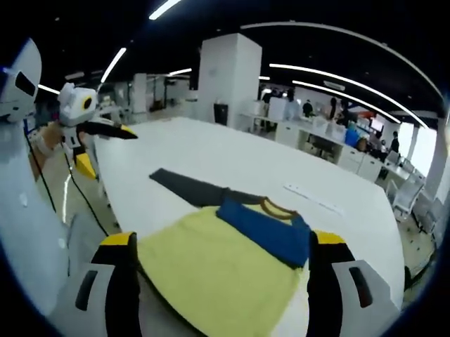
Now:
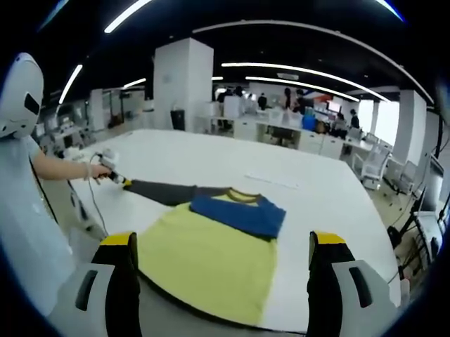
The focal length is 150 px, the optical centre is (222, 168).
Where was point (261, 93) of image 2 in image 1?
[307, 99]
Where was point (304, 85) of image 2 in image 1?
[349, 97]
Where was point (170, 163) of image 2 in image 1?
[205, 158]
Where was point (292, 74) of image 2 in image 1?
[339, 84]
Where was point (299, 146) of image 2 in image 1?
[338, 161]
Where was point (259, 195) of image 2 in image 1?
[295, 212]
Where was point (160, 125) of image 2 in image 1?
[202, 116]
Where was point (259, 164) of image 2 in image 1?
[299, 176]
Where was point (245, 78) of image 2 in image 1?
[292, 81]
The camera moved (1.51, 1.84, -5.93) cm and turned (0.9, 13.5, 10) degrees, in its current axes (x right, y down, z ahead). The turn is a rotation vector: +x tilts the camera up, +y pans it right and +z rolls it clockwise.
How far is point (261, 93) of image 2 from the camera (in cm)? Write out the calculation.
Match in image 1: (307, 99)
Lens distortion: too large to triangulate
Depth ≈ 583.0 cm
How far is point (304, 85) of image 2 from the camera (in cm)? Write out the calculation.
Match in image 1: (349, 97)
Lens distortion: too large to triangulate
Depth ≈ 493.8 cm
